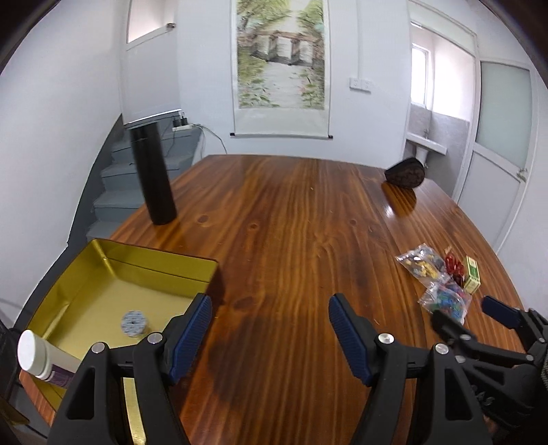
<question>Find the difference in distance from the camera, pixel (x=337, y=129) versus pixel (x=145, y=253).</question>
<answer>Roughly 1116 millimetres</answer>
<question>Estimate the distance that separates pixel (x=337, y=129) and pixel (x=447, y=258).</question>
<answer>Roughly 1429 millimetres</answer>
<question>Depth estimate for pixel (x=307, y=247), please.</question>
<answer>Roughly 351 millimetres</answer>
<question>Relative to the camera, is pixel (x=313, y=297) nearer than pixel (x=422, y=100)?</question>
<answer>Yes</answer>
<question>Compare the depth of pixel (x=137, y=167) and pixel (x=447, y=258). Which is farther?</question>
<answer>Pixel (x=137, y=167)</answer>
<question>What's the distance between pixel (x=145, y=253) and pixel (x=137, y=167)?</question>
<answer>Roughly 183 millimetres</answer>
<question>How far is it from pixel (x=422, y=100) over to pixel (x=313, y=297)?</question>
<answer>Roughly 2953 millimetres</answer>
